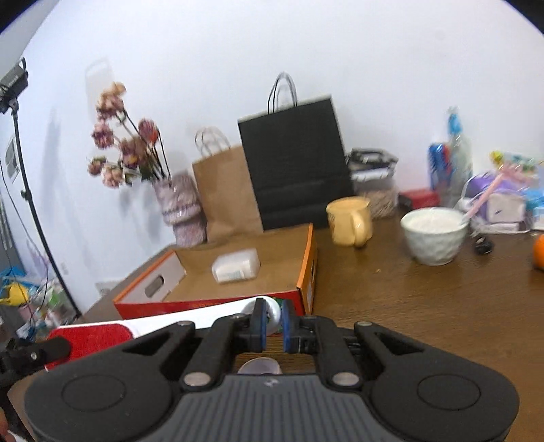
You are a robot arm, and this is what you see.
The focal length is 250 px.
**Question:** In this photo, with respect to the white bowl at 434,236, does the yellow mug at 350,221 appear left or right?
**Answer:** left

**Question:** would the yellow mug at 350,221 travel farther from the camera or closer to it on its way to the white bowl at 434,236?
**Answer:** closer

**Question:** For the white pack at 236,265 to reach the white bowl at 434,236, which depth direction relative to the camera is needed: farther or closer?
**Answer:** closer

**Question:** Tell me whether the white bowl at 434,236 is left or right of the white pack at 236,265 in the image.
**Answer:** right

